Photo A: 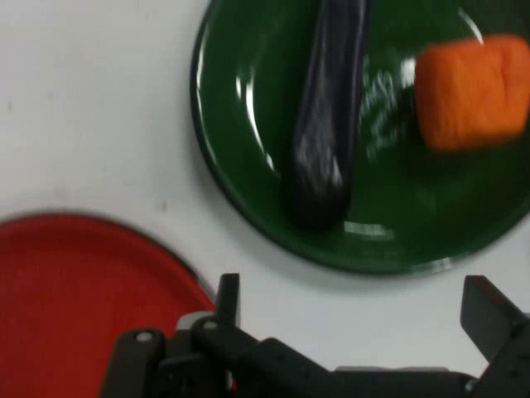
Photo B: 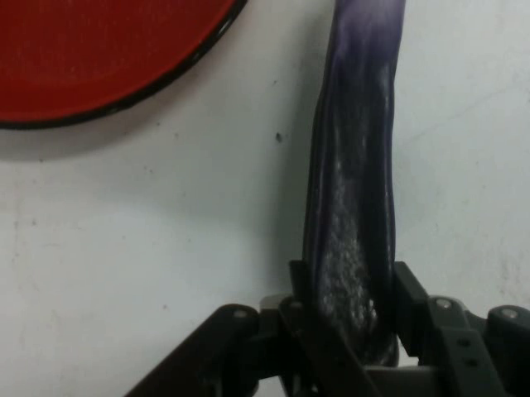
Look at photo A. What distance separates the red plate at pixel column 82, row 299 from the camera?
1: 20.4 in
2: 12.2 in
2
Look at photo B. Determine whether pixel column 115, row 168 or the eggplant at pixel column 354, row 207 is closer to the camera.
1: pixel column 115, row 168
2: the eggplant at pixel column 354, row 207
2
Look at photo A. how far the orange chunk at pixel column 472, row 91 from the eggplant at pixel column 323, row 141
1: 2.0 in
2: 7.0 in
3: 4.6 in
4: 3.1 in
4
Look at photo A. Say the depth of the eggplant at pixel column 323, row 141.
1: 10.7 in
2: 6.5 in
1
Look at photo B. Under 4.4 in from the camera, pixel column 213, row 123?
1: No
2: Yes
1
